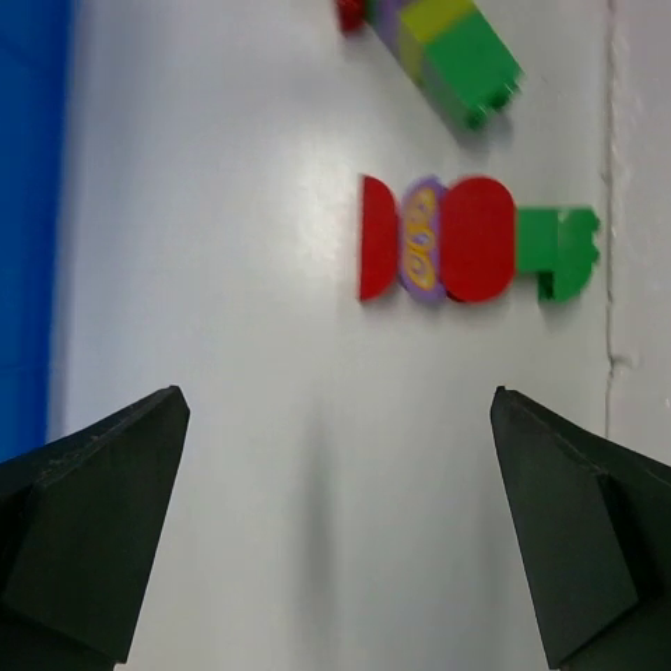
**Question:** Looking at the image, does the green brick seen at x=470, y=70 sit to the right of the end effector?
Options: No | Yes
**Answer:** Yes

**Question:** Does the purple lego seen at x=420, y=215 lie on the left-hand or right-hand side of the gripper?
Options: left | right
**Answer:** right

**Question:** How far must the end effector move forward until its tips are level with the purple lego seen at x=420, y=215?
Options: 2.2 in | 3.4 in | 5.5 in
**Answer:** 5.5 in

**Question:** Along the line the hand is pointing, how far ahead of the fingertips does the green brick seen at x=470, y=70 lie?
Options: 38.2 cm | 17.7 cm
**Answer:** 17.7 cm

